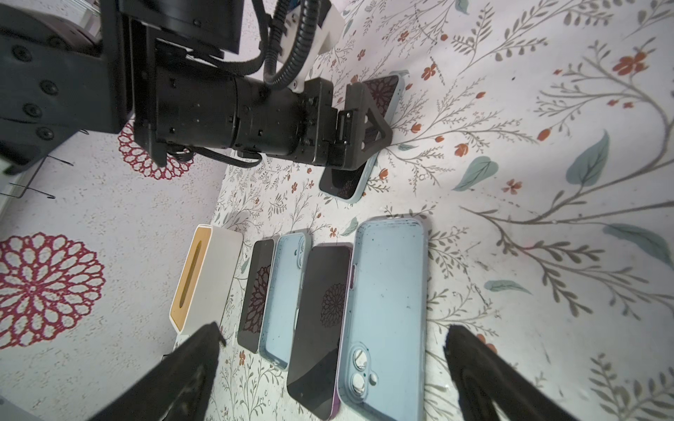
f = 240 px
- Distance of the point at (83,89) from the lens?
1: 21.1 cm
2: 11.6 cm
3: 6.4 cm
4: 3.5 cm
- 2
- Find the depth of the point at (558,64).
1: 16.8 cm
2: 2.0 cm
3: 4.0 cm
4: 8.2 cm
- 1
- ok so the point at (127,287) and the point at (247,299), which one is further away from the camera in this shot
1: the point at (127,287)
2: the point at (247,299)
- 1
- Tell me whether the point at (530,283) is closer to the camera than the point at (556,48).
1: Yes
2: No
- 1
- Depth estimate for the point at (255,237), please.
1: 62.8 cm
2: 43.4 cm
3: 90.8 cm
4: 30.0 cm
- 2
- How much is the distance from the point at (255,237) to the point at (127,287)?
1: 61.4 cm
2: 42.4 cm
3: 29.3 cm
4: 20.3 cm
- 2
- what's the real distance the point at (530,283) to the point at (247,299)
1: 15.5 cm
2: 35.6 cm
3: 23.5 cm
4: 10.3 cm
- 2
